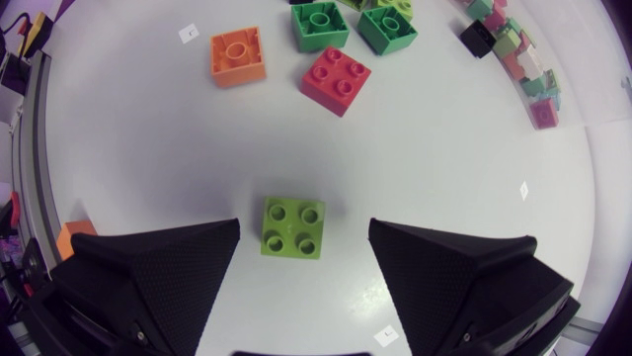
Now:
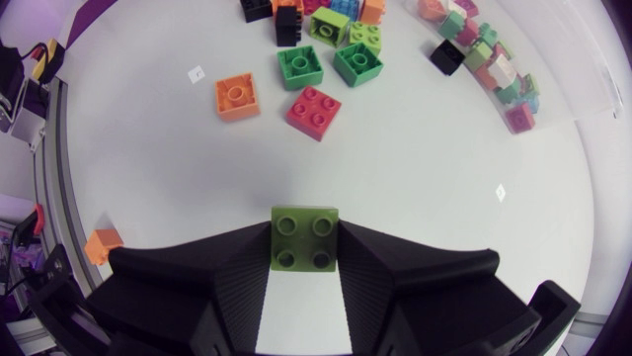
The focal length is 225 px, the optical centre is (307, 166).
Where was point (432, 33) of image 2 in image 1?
[459, 12]
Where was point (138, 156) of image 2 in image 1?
[115, 131]
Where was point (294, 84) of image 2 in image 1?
[312, 45]
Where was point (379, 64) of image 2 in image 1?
[413, 32]
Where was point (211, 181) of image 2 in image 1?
[200, 162]
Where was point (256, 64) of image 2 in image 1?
[263, 22]
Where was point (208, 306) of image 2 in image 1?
on the gripper
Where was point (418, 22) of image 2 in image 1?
[445, 0]
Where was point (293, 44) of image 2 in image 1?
[310, 2]
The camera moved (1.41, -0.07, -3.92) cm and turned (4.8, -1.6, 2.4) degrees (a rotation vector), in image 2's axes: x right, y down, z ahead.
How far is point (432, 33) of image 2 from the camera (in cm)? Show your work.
In image 1: (459, 12)
Lens distortion: too large to triangulate
Estimated depth ~ 21.8 cm
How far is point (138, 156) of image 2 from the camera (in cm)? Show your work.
In image 1: (115, 131)
Lens distortion: too large to triangulate
Estimated depth ~ 17.3 cm
